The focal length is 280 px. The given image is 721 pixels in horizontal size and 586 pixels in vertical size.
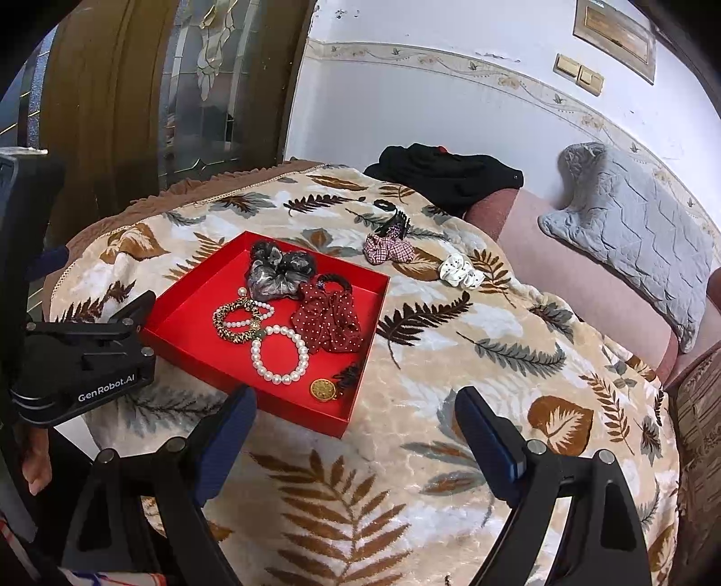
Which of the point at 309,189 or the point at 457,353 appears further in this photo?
the point at 309,189

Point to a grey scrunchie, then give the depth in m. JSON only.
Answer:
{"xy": [277, 270], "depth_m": 0.336}

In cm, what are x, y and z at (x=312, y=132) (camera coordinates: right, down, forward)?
(-19.2, -79.8, 103.8)

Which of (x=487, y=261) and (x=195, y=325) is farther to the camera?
(x=487, y=261)

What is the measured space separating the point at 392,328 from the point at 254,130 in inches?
40.44

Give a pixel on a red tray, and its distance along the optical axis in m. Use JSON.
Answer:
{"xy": [193, 297], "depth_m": 0.305}

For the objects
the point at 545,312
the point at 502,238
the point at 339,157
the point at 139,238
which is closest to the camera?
the point at 139,238

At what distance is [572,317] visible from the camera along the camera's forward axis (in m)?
0.479

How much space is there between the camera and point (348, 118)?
92.2 cm

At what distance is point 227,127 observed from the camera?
788mm

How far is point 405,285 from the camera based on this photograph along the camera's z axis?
440 mm

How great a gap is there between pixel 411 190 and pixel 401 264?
0.299 meters

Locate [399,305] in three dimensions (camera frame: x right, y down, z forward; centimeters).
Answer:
(6.3, -0.8, 39.9)

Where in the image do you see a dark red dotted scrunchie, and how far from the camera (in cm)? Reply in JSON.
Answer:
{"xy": [331, 322], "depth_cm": 31.0}

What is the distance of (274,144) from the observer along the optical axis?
3.334 feet

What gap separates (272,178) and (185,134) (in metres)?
0.448

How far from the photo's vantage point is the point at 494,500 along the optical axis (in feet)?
0.639

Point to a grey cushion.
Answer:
(631, 230)

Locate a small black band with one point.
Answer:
[383, 203]

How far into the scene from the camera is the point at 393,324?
1.205 feet

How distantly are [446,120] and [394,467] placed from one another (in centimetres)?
98.7

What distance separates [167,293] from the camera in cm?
25.9

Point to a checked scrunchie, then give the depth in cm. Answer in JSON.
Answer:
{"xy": [387, 249], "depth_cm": 46.7}
